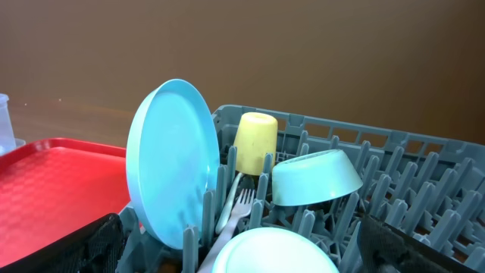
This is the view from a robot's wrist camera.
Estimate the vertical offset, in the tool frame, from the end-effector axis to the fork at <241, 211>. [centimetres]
Down 14.8 centimeters
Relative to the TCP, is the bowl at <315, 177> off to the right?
Yes
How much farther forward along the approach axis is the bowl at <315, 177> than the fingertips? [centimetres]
Around 16.3 centimeters
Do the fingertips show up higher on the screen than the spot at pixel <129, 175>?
No
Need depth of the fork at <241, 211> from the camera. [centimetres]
Around 31.5 centimeters
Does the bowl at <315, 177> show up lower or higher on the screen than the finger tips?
Higher
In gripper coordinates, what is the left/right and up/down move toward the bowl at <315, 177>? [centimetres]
Right 8.5 centimeters; down 8.8 centimeters
